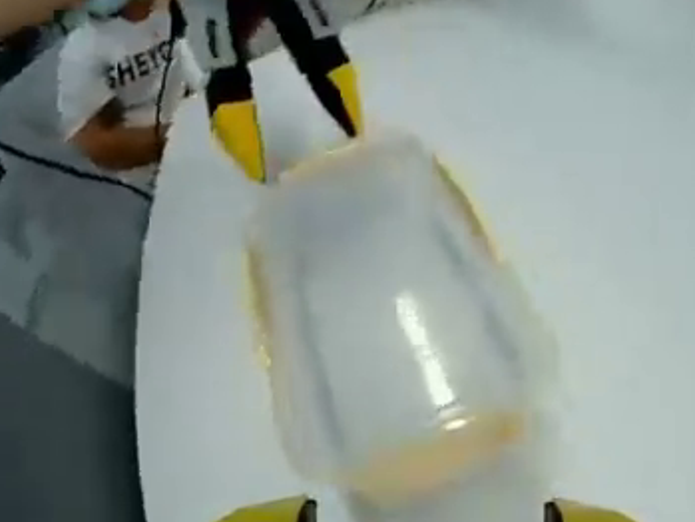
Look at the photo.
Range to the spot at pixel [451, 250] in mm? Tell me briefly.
It's roughly 266 mm from the lens.

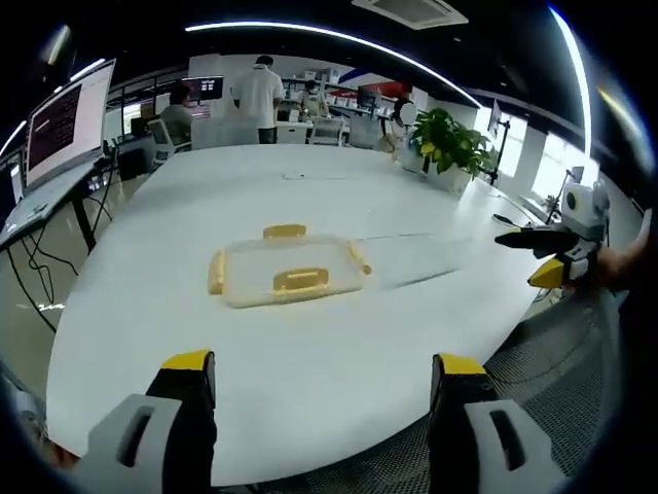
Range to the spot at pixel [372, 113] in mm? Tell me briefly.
It's roughly 4135 mm from the lens.

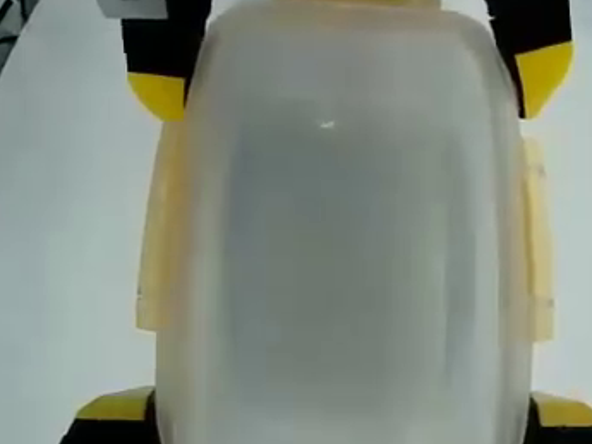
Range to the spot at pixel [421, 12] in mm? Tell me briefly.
It's roughly 110 mm from the lens.

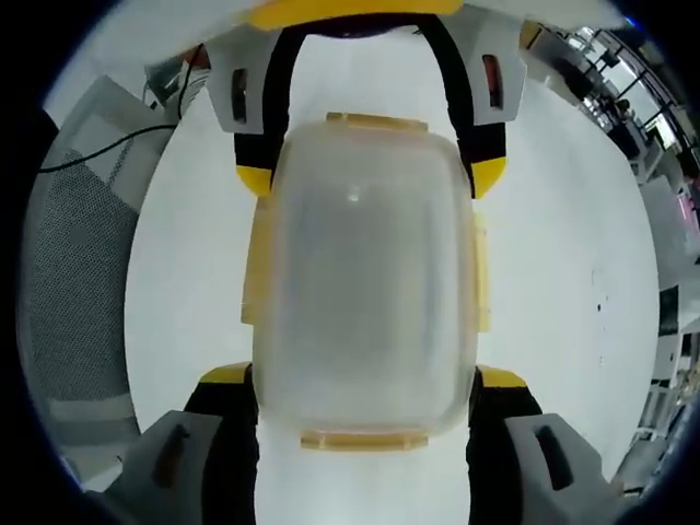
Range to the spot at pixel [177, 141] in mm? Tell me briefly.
It's roughly 192 mm from the lens.

